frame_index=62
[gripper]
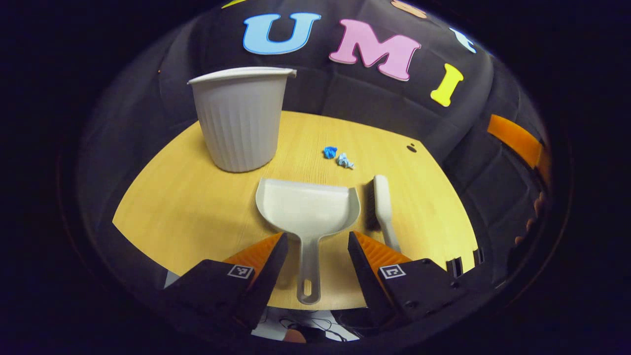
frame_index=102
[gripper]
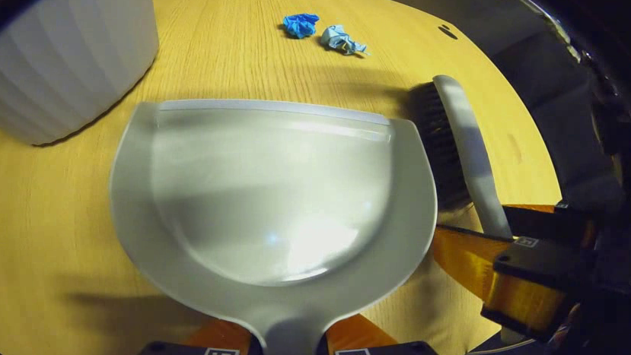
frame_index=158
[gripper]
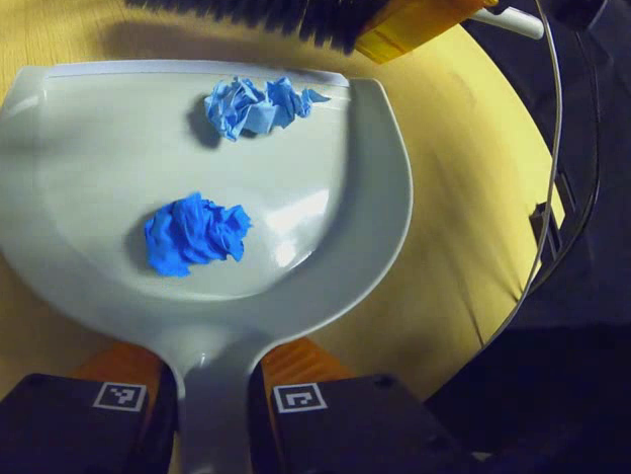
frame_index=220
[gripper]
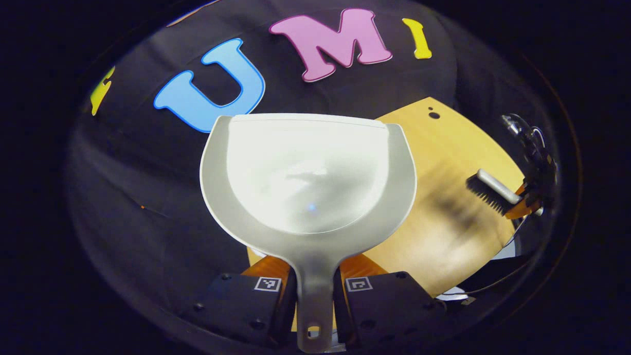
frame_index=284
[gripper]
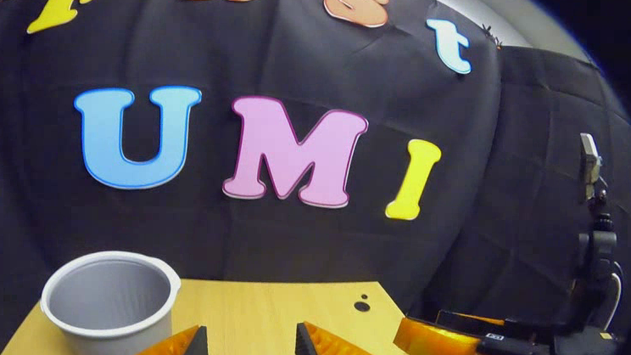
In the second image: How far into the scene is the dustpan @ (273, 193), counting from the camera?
around 5.9 inches
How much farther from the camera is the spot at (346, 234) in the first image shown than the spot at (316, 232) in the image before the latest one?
4.1 inches
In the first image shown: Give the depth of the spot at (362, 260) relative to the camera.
around 3.8 inches
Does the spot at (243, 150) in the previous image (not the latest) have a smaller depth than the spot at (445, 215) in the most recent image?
yes
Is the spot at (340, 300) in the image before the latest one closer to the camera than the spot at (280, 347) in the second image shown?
yes
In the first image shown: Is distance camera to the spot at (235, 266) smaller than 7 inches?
yes
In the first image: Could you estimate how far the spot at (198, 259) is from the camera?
around 6.4 inches
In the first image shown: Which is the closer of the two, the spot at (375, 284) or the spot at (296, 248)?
the spot at (375, 284)
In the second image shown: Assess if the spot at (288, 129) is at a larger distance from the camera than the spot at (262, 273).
yes
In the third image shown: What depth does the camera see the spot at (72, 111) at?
around 4.1 inches
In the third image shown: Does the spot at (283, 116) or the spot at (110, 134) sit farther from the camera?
the spot at (283, 116)
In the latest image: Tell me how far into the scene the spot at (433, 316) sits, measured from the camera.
around 29.5 inches
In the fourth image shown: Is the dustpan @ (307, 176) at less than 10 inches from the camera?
yes
